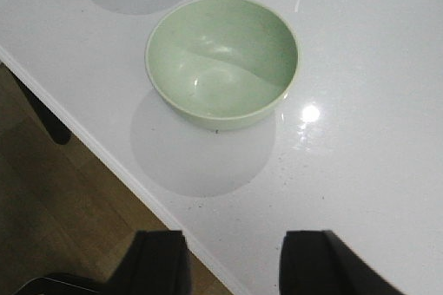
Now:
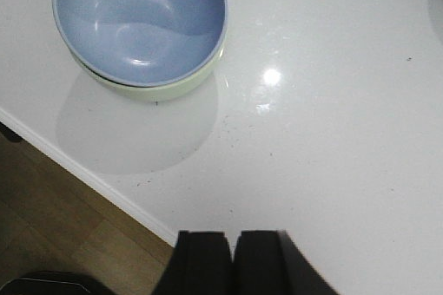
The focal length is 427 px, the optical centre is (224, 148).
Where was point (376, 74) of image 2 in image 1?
[437, 133]
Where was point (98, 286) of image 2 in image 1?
out of view
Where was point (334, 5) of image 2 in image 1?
[401, 60]
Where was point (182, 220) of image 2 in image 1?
[228, 250]
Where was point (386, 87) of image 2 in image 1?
out of view
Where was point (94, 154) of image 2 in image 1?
[151, 172]
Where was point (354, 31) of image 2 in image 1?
[419, 88]
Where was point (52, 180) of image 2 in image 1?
[89, 185]
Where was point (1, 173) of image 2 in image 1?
[42, 172]
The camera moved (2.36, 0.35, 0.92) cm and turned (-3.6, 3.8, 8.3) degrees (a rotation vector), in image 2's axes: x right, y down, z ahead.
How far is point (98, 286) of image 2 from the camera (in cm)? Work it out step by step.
Same point in image 1: out of view, so can't triangulate
Estimated depth ~ 106.6 cm
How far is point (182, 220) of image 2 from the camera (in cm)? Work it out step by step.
Same point in image 1: (228, 250)
Lens distortion: small
With the camera's turn undone = (228, 250) rotated by (3.6, -3.8, -8.3) degrees = (212, 223)
Shift in x = 212 - 182 = 30 px
Pixels from centre = 212 - 224 = -12 px
Depth = (focal length * move right - pixels from centre * move ahead) / shift = (427 * 2.36 - (-12) * 0.92) / 30 = (1007.72 - (-11.04)) / 30 = 1018.76 / 30 = 34.0 cm
